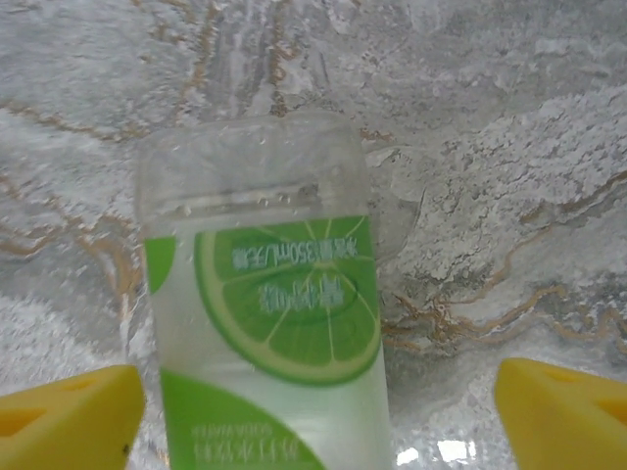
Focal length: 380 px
Prompt: Find the lime-label bottle. Give the pixel, then the depth in centimeters.
Response: column 269, row 324, 7.9 centimeters

Prompt: For this image, determine the depth of pixel column 262, row 184. Use a full sentence.
Response: The picture puts pixel column 262, row 184 at a depth of 8.2 centimeters.

Prompt: i need the depth for pixel column 312, row 243
Use a full sentence.
Response: Pixel column 312, row 243 appears at a camera distance of 8.0 centimeters.

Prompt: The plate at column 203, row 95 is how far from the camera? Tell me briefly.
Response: No plate in view, so I can't say.

